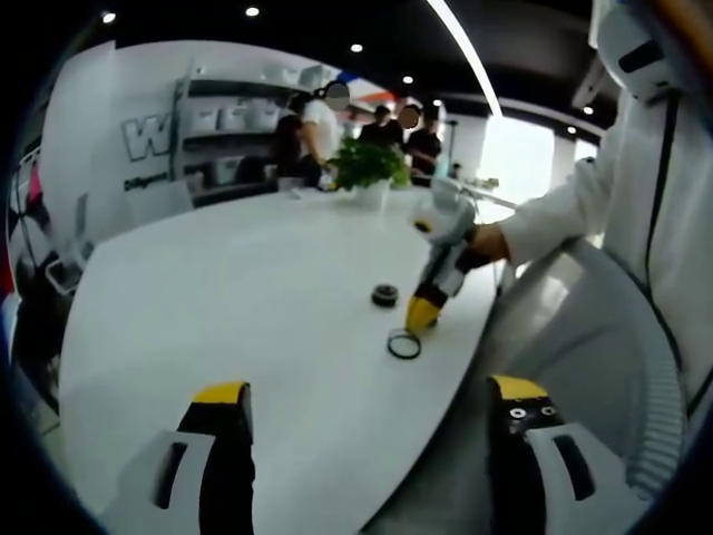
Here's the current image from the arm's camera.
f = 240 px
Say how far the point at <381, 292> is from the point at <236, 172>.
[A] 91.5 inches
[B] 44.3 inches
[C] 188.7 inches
A

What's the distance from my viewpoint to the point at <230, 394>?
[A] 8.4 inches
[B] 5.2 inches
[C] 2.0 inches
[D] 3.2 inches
D

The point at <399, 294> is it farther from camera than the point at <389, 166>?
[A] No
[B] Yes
A

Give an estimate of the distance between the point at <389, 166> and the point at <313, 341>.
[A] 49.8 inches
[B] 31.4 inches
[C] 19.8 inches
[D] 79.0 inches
B

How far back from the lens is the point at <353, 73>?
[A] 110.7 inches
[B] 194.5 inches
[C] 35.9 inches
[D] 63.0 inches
A

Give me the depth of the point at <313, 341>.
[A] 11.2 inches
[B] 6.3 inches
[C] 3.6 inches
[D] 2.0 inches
A

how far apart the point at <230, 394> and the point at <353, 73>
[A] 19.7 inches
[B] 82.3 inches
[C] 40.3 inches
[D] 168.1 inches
D

